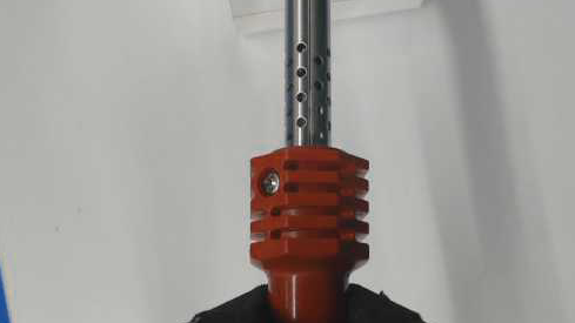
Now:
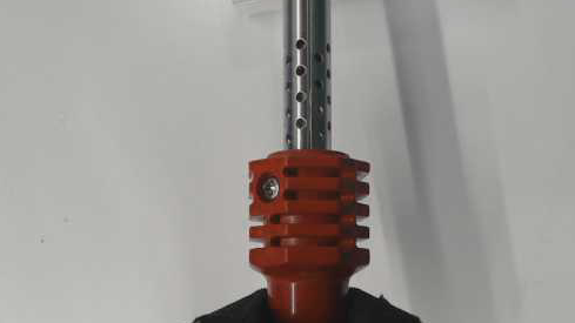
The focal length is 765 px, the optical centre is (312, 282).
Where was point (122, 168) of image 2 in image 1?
[134, 163]
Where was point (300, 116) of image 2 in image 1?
moved
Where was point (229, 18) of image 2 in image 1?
[231, 30]
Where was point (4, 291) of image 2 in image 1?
[21, 279]
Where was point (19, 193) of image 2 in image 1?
[39, 187]
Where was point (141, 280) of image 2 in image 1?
[149, 265]
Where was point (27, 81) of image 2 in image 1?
[50, 88]
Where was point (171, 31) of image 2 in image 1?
[179, 42]
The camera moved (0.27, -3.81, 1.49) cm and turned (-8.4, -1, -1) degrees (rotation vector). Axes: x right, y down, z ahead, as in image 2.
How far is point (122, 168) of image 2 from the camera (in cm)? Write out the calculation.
In image 1: (134, 163)
Lens distortion: small
Without the rotation = (134, 163) rotated by (8.4, 1, 1) degrees = (145, 42)
Disparity in y = 42 - 168 = -126 px
Pixels from centre = 42 - 282 = -240 px
Depth = (focal length * move down - pixels from centre * move ahead) / disparity = (765 * (-3.81) - (-240) * 1.49) / (-126) = (-2914.65 - (-357.6)) / (-126) = -2557.05 / (-126) = 20.3 cm
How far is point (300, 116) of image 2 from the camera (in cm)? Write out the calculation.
In image 1: it moved, so can't triangulate
Depth ≈ 15.3 cm
